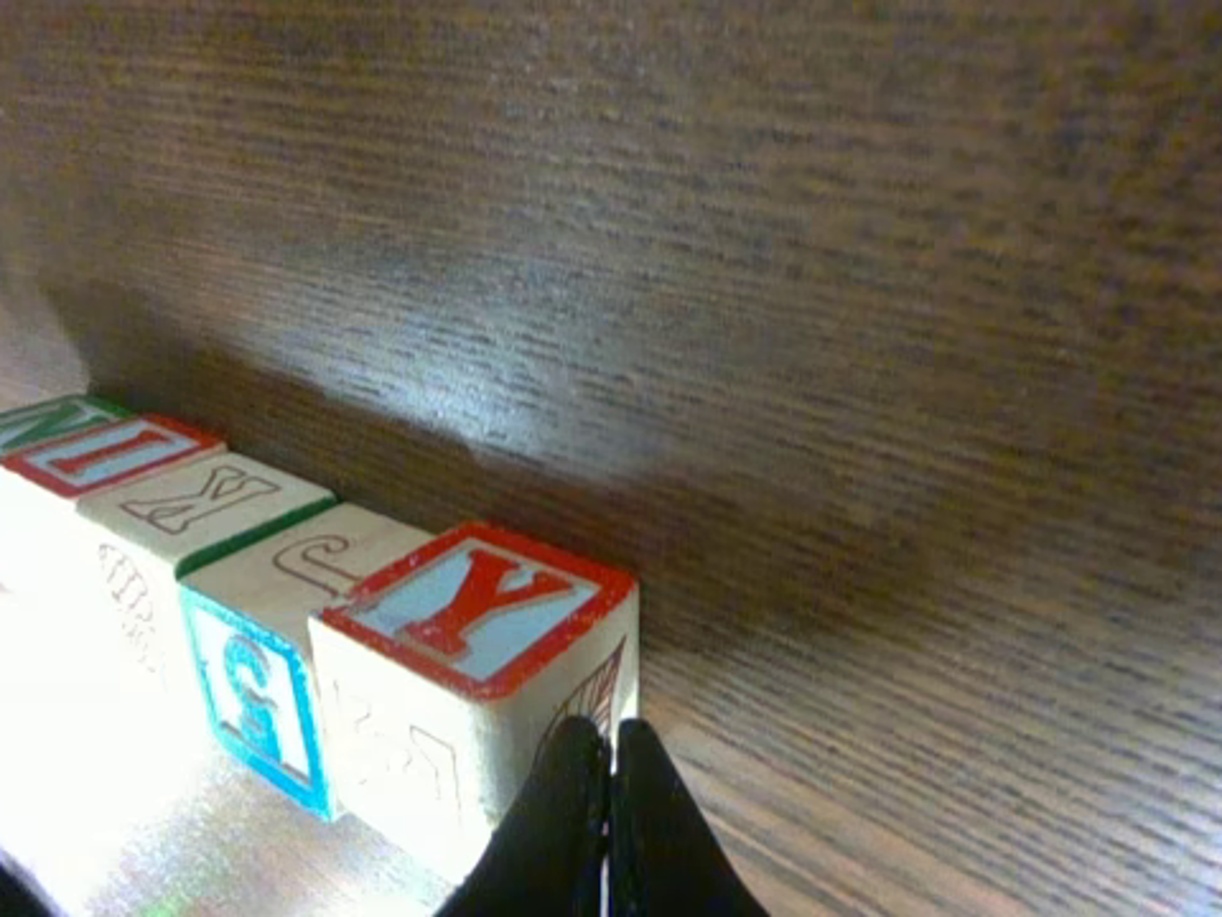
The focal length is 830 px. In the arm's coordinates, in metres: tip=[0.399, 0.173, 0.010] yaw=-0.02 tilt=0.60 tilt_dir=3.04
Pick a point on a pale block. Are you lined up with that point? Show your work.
Pale block: at (176, 520)
Where the gripper would land, going straight down: (676, 681)
Error right in the image ≈ -0.078 m
Error up in the image ≈ 0.009 m
Image right, in the arm's axes = (cos(yaw), sin(yaw)) = (cos(-0.02), sin(-0.02)) = (1.000, -0.020)
Image up, in the arm's axes = (-sin(yaw), cos(yaw)) = (0.020, 1.000)
Move = error right × image right + error up × image up = -0.078 × (1.000, -0.020) + 0.009 × (0.020, 1.000) = (-0.078, 0.011) m
Goal = tip + move = (0.399, 0.173) + (-0.078, 0.011) = (0.321, 0.184) m
Distance to move = √((-0.078)² + 0.011²) = 0.079 m
Lined up (within 0.02 m)? 0.079 ≥ 0.02, so no
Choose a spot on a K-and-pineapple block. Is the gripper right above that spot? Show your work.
K-and-pineapple block: at (255, 597)
Where the gripper would land, going straight down: (676, 681)
Error right in the image ≈ -0.052 m
Error up in the image ≈ 0.007 m
Image right, in the arm's axes = (cos(yaw), sin(yaw)) = (cos(-0.02), sin(-0.02)) = (1.000, -0.020)
Image up, in the arm's axes = (-sin(yaw), cos(yaw)) = (0.020, 1.000)
Move = error right × image right + error up × image up = -0.052 × (1.000, -0.020) + 0.007 × (0.020, 1.000) = (-0.052, 0.008) m
Goal = tip + move = (0.399, 0.173) + (-0.052, 0.008) = (0.347, 0.181) m
Distance to move = √((-0.052)² + 0.008²) = 0.053 m
Lined up (within 0.02 m)? 0.053 ≥ 0.02, so no
